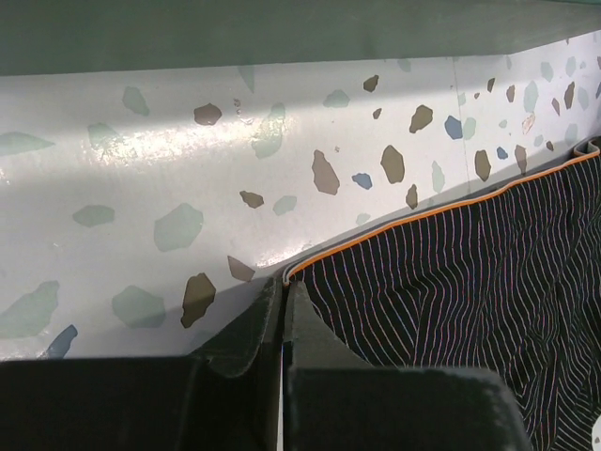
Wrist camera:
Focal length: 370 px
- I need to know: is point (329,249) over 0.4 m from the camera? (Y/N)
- N.
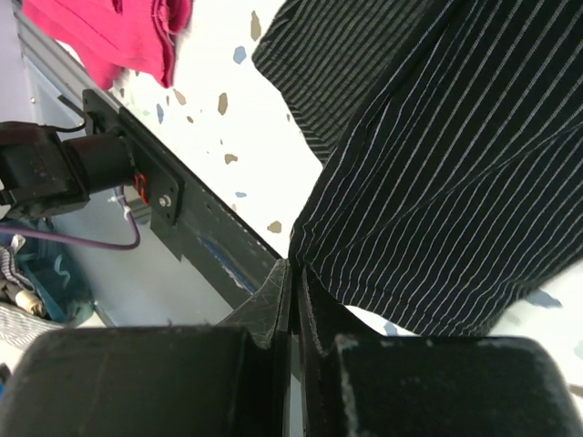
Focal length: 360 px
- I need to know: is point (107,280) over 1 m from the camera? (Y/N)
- N.
